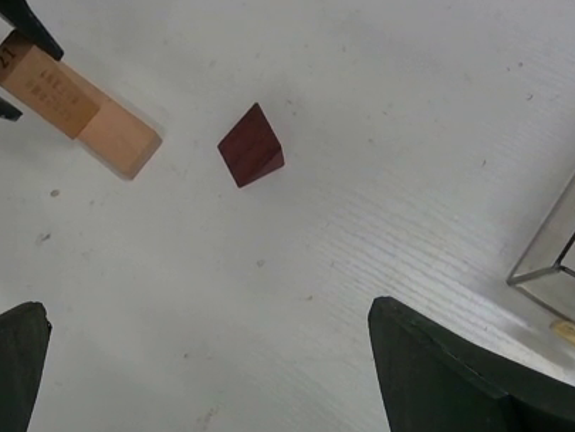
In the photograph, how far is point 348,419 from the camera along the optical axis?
0.28 metres

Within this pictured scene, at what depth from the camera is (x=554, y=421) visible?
7.1cm

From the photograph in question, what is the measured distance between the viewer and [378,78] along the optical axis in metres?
0.32

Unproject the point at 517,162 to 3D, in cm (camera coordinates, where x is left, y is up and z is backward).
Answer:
(-12.0, 2.8, -30.9)

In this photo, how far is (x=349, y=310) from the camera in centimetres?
29.7

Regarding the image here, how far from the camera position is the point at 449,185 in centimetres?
30.8

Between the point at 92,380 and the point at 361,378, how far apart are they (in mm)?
144

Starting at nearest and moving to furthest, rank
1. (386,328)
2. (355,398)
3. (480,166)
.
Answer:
1. (386,328)
2. (355,398)
3. (480,166)

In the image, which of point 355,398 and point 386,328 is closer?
point 386,328

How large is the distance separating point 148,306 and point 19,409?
18.2 centimetres

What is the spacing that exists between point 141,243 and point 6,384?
19.9 centimetres

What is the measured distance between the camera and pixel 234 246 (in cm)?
30.7

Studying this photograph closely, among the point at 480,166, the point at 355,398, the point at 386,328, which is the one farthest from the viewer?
the point at 480,166

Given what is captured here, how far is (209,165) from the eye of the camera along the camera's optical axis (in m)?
0.32

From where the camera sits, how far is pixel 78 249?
312 mm

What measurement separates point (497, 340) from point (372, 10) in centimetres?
19.3

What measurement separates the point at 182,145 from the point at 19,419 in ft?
0.72

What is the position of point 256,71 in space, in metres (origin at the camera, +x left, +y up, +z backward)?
(0.019, 0.083, -0.328)

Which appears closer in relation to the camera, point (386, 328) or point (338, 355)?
point (386, 328)

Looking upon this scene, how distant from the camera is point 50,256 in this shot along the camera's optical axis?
312mm

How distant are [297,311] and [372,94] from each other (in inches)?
5.01

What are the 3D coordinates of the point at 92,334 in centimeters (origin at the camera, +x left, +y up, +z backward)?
(10.8, -6.6, -30.1)
